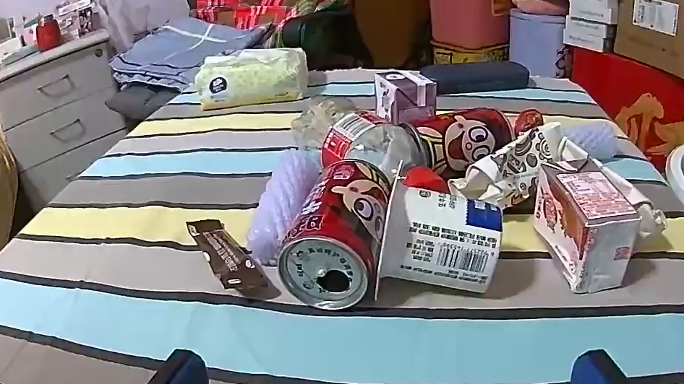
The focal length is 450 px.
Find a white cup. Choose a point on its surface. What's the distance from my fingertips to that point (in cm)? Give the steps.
Where the fingertips would meet: pixel (390, 341), depth ≈ 13.1 cm
White cup: pixel (443, 242), depth ≈ 21.7 cm
Forward = object depth - fingertip depth = 21.7 - 13.1 = 8.6 cm
Right of the fingertips ≈ 2.6 cm
Down from the fingertips ≈ -2.7 cm
Total distance = √(forward² + right² + down²) = √(8.6² + 2.6² + (-2.7)²) = 9.4 cm
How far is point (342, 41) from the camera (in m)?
1.02
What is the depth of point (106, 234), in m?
0.29
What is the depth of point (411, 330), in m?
0.22
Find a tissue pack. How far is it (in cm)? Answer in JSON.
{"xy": [251, 76], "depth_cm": 49.3}
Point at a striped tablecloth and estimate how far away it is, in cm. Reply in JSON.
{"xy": [324, 347], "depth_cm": 21.1}
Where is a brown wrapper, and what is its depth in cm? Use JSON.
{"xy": [230, 258], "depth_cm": 25.7}
